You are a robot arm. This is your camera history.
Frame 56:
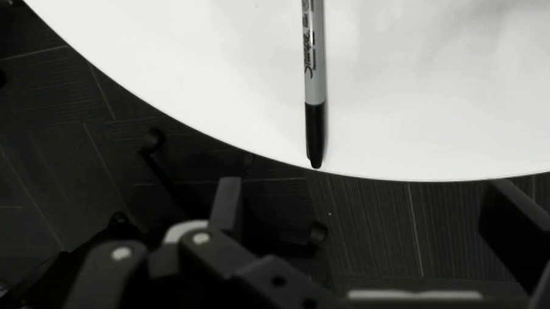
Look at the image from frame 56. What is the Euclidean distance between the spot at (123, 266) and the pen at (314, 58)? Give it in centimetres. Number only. 18.9
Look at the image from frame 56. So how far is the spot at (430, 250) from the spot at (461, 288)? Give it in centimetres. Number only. 16.2
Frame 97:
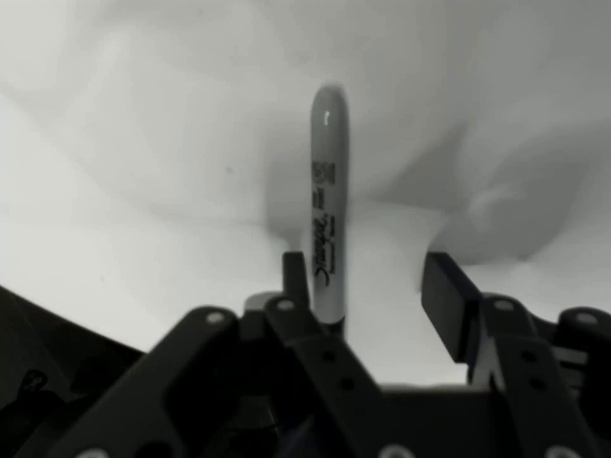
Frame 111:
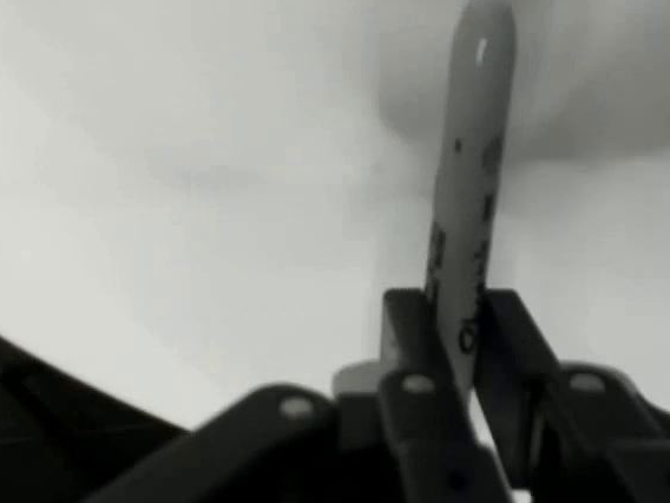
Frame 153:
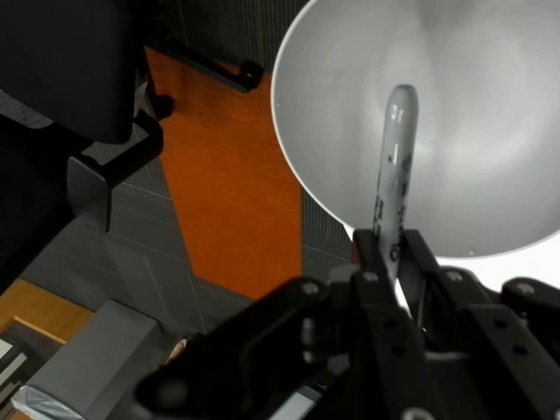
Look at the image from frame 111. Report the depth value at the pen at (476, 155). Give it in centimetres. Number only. 15.9
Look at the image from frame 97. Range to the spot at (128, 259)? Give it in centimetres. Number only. 18.8
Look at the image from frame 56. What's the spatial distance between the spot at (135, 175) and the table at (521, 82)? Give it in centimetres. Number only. 138.3
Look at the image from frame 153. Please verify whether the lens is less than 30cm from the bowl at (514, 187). Yes
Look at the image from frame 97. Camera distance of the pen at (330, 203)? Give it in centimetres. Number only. 15.6
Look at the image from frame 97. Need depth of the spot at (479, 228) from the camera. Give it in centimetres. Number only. 16.2
